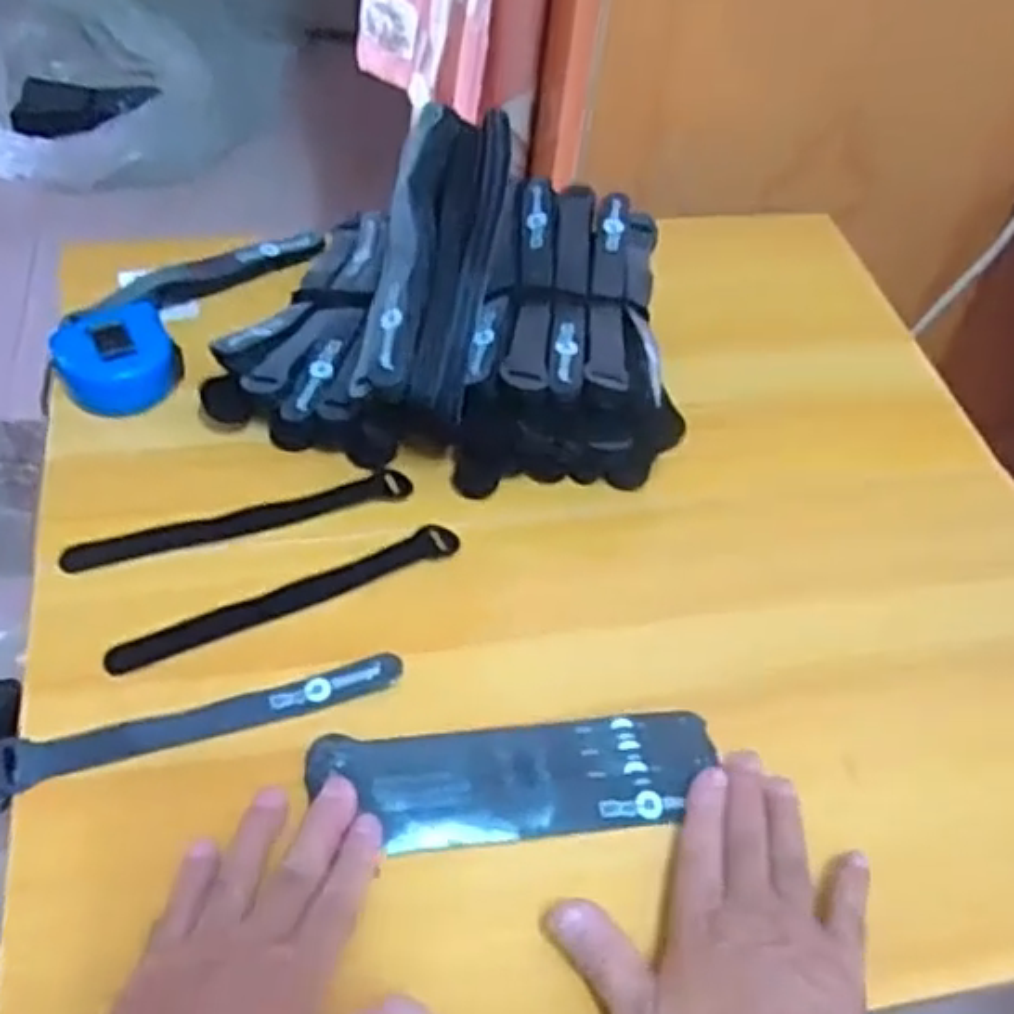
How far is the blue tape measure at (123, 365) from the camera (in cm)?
67.2
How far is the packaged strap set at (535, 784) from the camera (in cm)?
52.5
